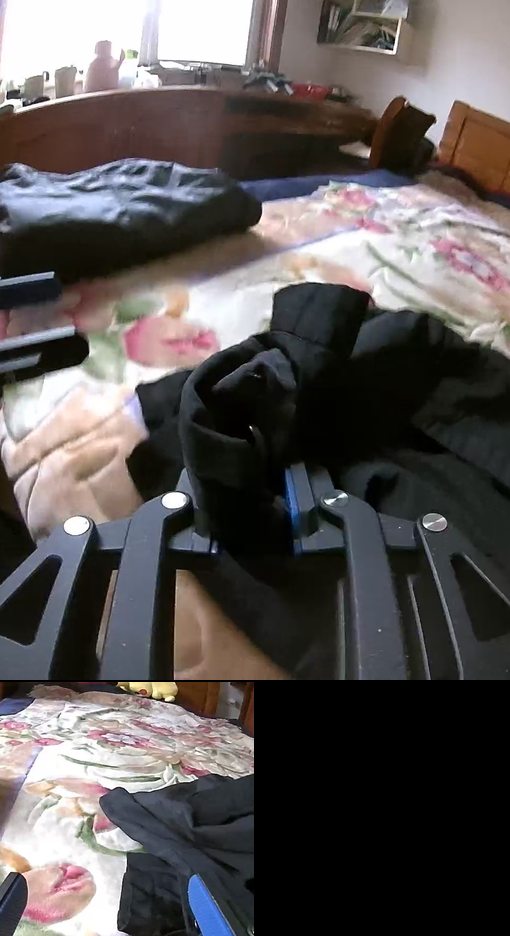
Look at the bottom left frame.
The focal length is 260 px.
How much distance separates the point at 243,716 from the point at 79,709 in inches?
48.56

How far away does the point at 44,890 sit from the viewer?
0.696 feet

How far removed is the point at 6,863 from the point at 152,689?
165.5cm

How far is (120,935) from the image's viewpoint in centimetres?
18.6

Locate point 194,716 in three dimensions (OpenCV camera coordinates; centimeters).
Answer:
(43.6, -58.7, 157.1)

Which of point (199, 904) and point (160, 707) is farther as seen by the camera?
point (160, 707)

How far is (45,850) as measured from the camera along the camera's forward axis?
264 mm

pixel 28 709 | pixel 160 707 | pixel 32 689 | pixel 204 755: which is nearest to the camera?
pixel 204 755

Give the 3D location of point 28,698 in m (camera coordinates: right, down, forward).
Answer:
(-0.481, -0.556, 1.170)

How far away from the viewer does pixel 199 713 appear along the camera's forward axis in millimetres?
1728

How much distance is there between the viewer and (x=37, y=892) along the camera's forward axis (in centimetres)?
20.7

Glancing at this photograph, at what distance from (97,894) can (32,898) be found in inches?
2.25

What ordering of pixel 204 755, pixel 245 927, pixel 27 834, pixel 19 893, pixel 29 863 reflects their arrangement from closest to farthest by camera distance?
pixel 245 927, pixel 19 893, pixel 29 863, pixel 27 834, pixel 204 755

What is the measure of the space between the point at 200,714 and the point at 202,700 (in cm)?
24.9

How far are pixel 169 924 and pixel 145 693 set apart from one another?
1667 millimetres

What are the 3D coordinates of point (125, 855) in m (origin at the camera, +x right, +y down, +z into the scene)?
(-0.002, 0.051, 0.287)

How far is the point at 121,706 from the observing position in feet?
4.536

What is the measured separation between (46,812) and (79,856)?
96 mm

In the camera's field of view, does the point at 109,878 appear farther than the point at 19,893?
Yes

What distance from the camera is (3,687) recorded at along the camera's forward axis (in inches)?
41.77

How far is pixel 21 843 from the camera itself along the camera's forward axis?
0.870ft

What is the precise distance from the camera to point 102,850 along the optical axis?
0.288 metres

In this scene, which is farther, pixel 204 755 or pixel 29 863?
pixel 204 755
